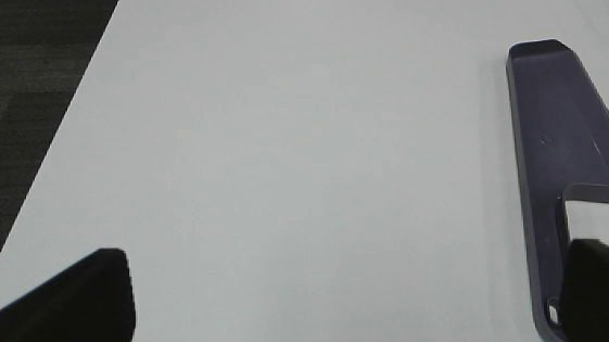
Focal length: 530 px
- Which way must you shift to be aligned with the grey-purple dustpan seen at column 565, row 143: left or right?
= right
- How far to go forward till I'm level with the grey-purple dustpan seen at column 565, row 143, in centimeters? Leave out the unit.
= 36
